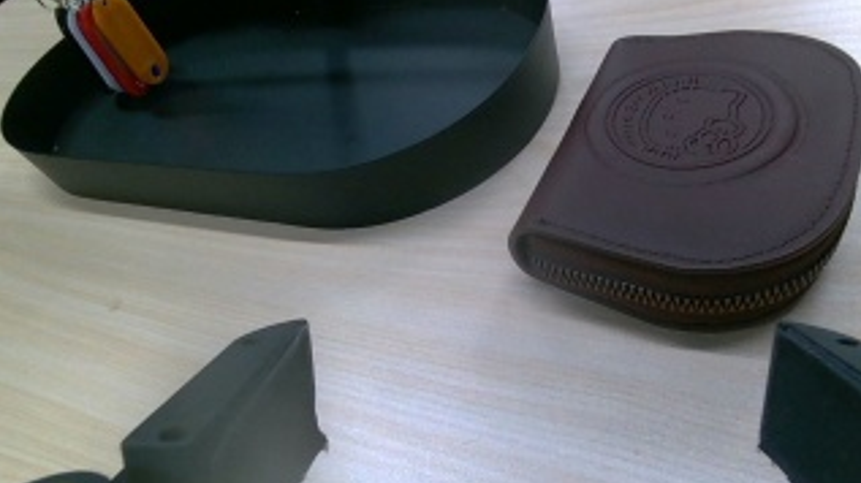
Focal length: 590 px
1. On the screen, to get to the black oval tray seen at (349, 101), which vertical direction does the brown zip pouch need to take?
up
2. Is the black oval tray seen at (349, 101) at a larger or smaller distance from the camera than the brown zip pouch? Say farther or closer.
farther
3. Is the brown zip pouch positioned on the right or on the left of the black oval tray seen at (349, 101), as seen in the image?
right
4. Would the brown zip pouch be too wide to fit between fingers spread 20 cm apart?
Nope.
